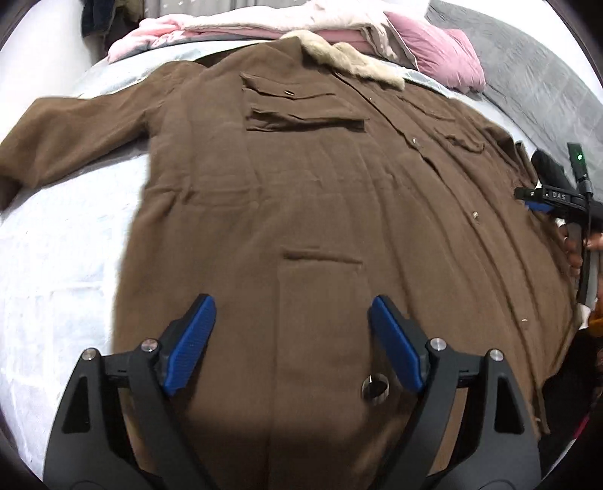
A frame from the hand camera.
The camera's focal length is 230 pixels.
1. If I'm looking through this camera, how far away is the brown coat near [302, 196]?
Close to 15.5 cm.
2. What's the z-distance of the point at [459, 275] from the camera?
13.0 cm or so.
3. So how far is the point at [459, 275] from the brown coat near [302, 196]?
About 12.6 cm.
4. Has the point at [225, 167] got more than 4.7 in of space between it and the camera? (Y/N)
Y
